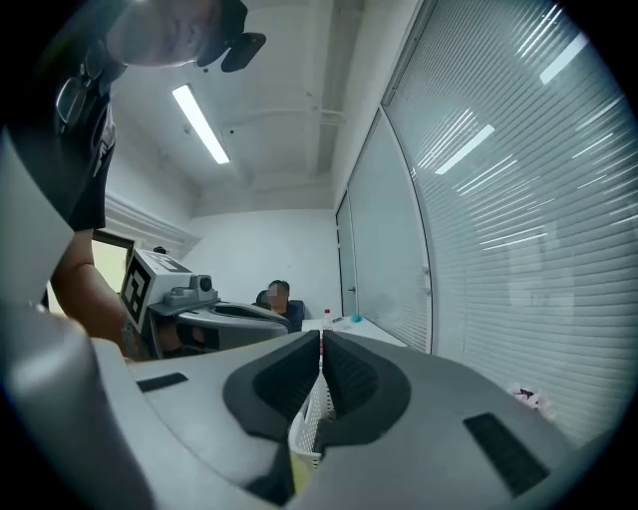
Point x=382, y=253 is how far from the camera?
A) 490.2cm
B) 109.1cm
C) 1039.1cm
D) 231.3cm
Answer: B)
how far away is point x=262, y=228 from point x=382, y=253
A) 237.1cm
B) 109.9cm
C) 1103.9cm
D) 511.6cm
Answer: A)
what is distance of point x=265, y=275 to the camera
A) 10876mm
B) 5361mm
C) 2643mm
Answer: C)
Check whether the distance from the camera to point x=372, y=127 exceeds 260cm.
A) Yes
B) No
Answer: B)
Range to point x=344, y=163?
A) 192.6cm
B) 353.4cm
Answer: A)
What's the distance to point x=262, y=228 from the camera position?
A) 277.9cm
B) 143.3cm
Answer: A)
